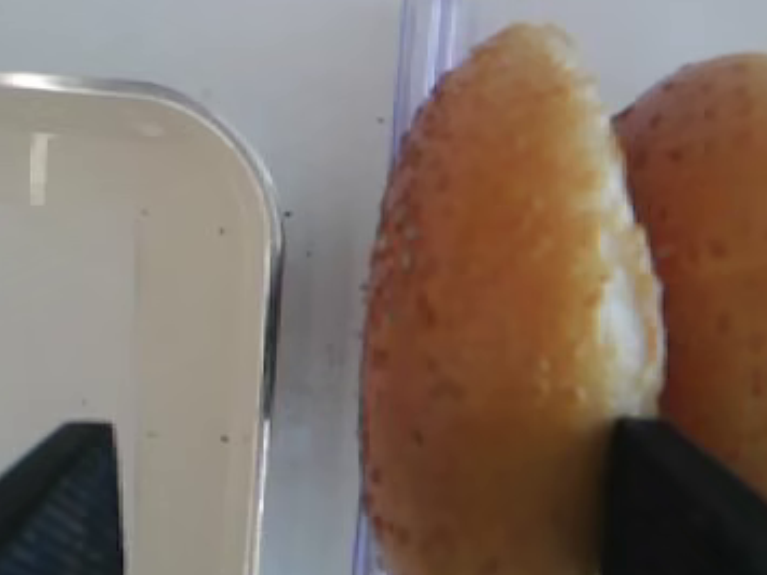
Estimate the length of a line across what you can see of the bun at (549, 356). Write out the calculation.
Actual size ≈ 3.5 cm
Edges: (366, 345), (661, 364)
Size in pixels = sqrt((661 - 366)^2 + (364 - 345)^2) = 296 px
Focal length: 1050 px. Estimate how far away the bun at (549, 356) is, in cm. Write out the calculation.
Depth = focal length * actual size / size in pixels = 1050 * 3.5 / 296 = 12.4 cm
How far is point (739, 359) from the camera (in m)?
0.12
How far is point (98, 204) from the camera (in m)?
0.22
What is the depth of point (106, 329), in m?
0.22
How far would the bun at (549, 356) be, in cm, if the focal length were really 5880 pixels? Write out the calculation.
Depth = focal length * actual size / size in pixels = 5880 * 3.5 / 296 = 69.5 cm
